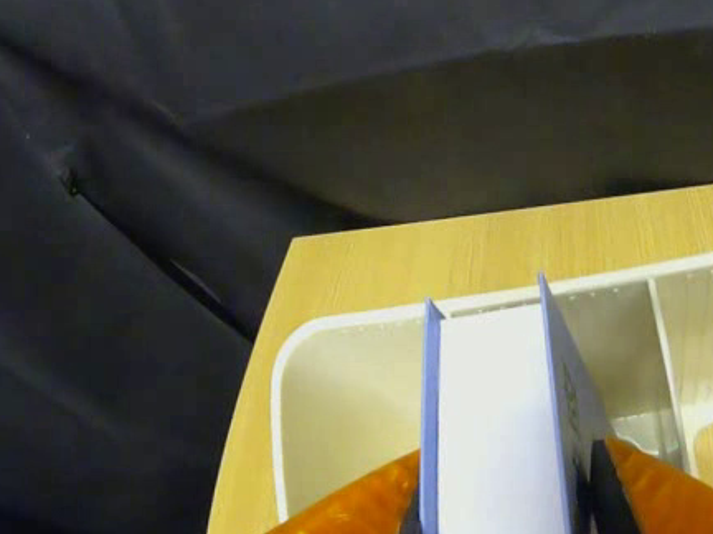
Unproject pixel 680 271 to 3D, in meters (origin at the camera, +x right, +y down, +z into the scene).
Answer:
(0.112, 0.003, 0.157)

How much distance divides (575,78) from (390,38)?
134 millimetres

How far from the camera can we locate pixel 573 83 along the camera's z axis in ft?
1.030

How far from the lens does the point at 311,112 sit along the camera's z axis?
0.413 m

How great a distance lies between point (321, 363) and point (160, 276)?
51.7 centimetres

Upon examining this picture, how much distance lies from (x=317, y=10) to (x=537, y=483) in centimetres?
35.3

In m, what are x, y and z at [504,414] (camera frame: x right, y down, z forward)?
(0.032, 0.040, 0.114)

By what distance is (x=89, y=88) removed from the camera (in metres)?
0.468

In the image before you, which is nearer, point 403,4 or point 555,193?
point 403,4

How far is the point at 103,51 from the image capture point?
1.360ft

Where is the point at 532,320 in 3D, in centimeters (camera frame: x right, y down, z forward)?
(4.3, 1.6, 12.4)

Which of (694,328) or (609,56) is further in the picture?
(609,56)

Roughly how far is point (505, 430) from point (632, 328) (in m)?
0.111

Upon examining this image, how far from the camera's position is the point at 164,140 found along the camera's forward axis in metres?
0.526

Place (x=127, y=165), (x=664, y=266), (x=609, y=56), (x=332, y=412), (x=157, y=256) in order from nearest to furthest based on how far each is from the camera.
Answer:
1. (x=664, y=266)
2. (x=332, y=412)
3. (x=609, y=56)
4. (x=127, y=165)
5. (x=157, y=256)

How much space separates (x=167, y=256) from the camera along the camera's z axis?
0.697 m

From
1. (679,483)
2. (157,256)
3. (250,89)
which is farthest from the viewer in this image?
(157,256)

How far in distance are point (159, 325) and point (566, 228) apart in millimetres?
547

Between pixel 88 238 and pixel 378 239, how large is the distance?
37.7 cm

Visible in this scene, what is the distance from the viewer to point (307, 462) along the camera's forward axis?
21.1 centimetres

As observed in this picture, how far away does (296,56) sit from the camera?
1.216 feet

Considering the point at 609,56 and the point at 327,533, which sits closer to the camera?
the point at 327,533

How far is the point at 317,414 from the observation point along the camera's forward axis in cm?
22.4
